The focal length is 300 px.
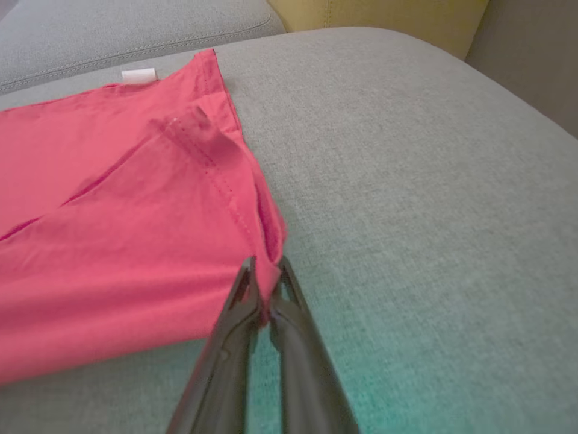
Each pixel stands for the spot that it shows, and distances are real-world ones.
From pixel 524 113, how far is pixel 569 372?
20.4 cm

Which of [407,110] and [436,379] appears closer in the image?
[436,379]

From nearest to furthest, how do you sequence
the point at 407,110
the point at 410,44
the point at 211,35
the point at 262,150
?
the point at 262,150, the point at 407,110, the point at 410,44, the point at 211,35

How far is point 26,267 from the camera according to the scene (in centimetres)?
11.8

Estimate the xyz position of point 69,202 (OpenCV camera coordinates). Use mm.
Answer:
(-108, -7, 137)

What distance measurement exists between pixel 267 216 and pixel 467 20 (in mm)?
592

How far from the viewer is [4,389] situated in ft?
0.326

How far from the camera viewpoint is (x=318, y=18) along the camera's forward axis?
0.476m

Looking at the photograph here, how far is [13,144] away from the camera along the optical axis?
0.189 meters

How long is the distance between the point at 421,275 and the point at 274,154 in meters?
0.108

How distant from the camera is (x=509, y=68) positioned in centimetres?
52.9

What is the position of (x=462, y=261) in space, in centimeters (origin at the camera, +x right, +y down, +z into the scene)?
(8.0, 2.1, 14.4)

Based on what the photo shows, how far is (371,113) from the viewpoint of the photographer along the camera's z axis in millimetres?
222

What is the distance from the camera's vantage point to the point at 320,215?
158mm

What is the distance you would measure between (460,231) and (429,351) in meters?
0.066

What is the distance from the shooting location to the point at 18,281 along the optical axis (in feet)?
0.377

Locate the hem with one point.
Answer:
(267, 266)

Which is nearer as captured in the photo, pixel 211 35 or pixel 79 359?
pixel 79 359
